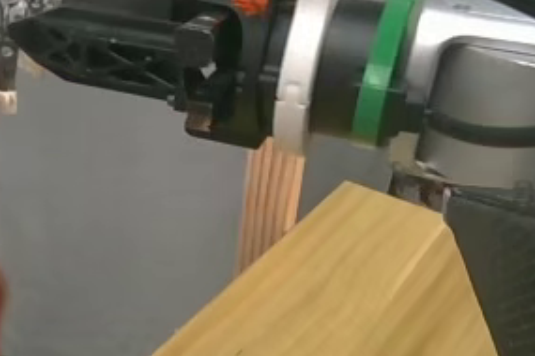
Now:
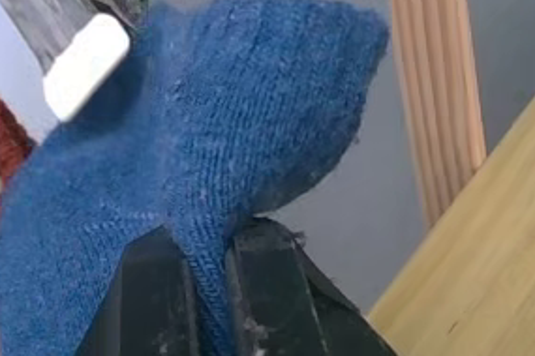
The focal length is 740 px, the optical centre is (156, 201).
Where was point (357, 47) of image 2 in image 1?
moved
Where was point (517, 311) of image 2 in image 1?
[285, 351]
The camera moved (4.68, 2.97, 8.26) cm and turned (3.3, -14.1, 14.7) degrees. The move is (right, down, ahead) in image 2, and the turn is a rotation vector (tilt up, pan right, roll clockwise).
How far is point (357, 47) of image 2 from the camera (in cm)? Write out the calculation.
Same point in image 1: it moved, so can't triangulate
Estimated depth: about 10.3 cm
